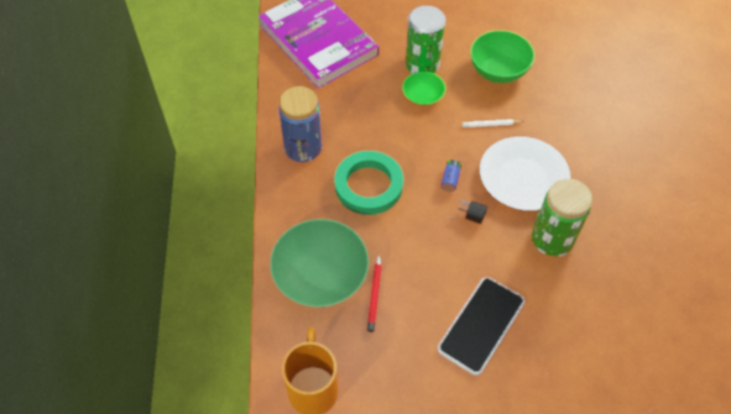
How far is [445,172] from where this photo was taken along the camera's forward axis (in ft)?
4.254

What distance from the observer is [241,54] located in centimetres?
254.2

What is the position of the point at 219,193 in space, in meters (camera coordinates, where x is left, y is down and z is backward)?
(0.432, -0.040, -2.248)

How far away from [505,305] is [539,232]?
127 mm

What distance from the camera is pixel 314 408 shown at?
1.069 meters

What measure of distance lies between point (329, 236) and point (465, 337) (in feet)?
0.869

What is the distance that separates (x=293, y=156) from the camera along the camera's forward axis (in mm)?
1315

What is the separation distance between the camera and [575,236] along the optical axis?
119.1 centimetres

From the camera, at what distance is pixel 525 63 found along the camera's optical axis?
4.690 feet

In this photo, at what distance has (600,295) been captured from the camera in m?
1.203

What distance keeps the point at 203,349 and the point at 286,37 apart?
91.9cm

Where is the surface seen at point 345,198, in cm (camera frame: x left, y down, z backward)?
(3.3, -1.4, -126.5)

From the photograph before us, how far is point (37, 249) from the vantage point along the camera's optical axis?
1218 mm

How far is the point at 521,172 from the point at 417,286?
282mm

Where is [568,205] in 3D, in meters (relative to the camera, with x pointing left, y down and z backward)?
(-0.295, -0.002, -1.135)

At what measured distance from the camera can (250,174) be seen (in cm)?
228.4
